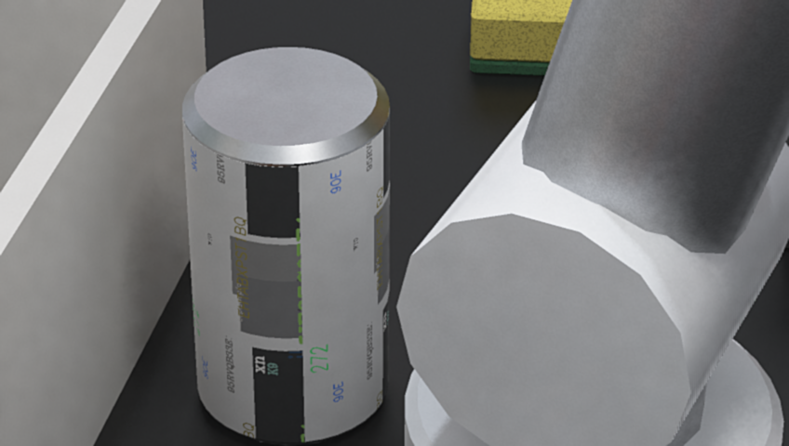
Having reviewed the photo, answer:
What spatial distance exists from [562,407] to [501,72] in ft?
1.011

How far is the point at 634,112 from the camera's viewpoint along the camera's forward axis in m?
0.648

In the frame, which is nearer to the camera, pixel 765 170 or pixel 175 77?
pixel 765 170

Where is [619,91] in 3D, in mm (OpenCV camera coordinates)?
(62, -36, 648)

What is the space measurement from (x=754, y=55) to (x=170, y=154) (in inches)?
10.67

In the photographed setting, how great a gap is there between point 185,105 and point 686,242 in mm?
171

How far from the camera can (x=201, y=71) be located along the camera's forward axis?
2.816 feet

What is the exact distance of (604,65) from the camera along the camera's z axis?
2.127ft

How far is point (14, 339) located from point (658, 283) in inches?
7.58

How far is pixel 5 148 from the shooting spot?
893mm

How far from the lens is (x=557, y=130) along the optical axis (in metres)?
0.674

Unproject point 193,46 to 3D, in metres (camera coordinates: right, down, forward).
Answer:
(-0.072, -0.063, 0.844)

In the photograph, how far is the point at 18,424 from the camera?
715 millimetres

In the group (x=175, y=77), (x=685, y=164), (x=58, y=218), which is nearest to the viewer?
(x=685, y=164)

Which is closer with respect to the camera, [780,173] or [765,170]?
[765,170]

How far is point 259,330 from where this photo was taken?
761mm

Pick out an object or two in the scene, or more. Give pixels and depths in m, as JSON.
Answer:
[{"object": "can", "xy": [289, 242], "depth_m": 0.739}]

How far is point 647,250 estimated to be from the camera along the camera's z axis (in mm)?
666
